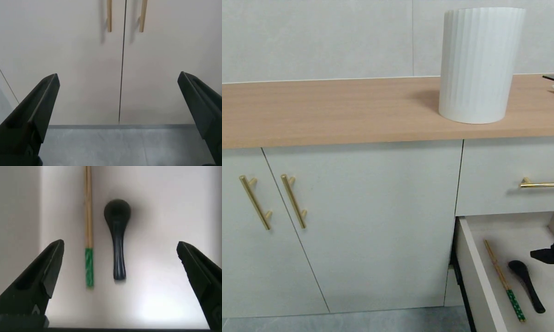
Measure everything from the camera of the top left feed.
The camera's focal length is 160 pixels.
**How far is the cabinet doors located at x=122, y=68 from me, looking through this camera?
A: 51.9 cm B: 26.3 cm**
A

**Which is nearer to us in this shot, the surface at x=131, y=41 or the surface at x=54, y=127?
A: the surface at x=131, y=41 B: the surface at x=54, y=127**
A

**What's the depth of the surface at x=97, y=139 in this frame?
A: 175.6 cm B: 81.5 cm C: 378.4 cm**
B

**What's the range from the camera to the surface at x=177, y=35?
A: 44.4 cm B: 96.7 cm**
A

